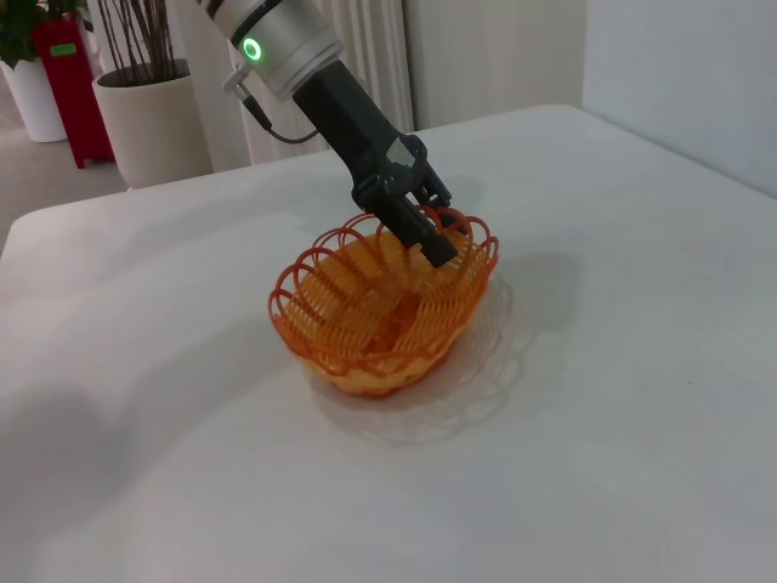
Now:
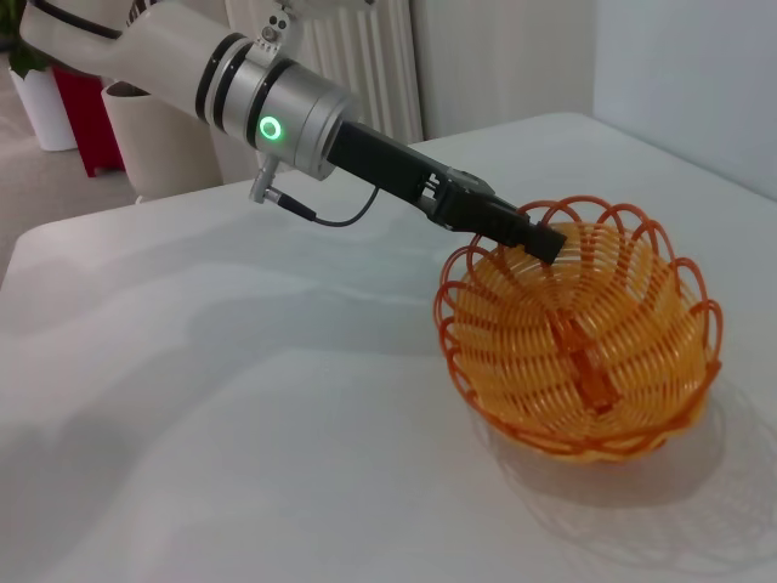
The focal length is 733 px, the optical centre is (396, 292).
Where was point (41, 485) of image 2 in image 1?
[46, 452]
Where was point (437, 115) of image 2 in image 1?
[428, 109]
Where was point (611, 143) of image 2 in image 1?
[600, 133]
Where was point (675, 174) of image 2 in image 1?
[662, 162]
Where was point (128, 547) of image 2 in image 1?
[132, 508]
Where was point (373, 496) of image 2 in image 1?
[369, 461]
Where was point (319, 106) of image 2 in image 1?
moved
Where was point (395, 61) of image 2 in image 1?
[387, 54]
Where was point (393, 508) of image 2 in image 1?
[389, 472]
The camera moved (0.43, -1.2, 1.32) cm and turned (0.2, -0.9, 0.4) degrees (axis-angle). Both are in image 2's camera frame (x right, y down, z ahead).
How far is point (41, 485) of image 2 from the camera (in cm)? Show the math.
Match in image 1: (46, 452)
Lens distortion: small
With the camera's turn undone = (46, 452) rotated by (-0.2, 0.9, -0.4) degrees = (61, 456)
Shift in y = 456 - 485 = -29 px
Pixels from centre = 456 - 292 = 164 px
Depth = (focal length * move down - pixels from centre * move ahead) / shift = (733 * (-1.2) - 164 * 1.32) / (-29) = (-879.6 - 216.48) / (-29) = -1096.08 / (-29) = 37.8 cm
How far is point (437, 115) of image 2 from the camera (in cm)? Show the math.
Match in image 1: (428, 109)
Lens distortion: small
With the camera's turn undone = (428, 109) rotated by (-0.2, 0.9, -0.4) degrees = (438, 111)
Shift in y = 111 - 115 = -4 px, too small to triangulate
Depth by eye ≈ 182.7 cm
